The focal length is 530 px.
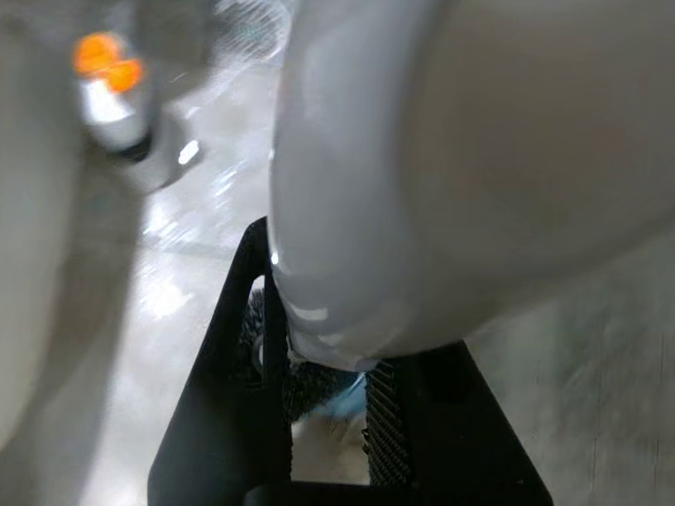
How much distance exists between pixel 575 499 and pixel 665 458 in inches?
4.79

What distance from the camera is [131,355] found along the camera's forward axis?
62.0 cm

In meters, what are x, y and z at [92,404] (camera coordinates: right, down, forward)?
(-0.294, 0.182, 0.603)

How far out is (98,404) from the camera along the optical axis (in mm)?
605

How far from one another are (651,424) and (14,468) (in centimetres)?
75.9

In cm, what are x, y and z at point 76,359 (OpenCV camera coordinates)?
(-31.4, 12.8, 60.5)

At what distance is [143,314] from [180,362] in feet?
0.245

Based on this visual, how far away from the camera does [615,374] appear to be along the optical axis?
68.3 centimetres

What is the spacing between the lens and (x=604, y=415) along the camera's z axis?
673 millimetres

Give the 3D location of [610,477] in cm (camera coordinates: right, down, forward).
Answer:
(31.8, 26.5, 66.2)

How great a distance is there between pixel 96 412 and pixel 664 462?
26.73 inches

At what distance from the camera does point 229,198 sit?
2.183 ft

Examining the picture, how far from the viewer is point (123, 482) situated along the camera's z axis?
599 millimetres

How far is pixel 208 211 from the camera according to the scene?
2.167 ft

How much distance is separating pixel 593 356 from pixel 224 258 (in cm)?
46.7

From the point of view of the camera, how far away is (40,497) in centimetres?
57.8

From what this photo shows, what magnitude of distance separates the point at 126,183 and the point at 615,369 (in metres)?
0.645

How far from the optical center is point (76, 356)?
0.605 metres
